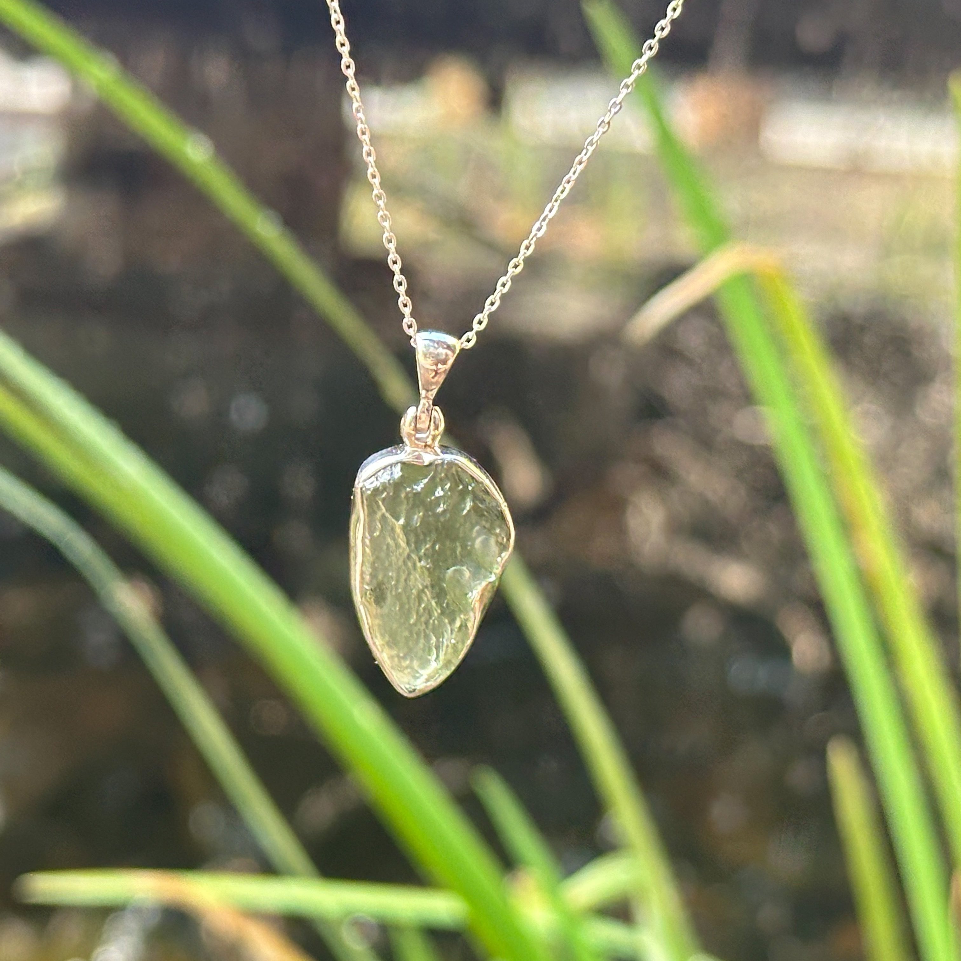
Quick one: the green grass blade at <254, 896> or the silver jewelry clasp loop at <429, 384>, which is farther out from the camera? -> It would be the green grass blade.
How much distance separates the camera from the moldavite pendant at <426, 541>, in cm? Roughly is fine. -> Its depth is about 12 cm.
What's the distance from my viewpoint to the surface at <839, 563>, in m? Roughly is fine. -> Somewhere near 0.13 m.
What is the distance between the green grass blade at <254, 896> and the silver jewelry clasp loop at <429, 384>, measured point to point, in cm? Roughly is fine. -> Best guess: 6 cm.
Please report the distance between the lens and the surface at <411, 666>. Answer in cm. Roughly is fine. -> It's roughly 12 cm from the lens.
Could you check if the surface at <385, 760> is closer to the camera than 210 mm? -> Yes
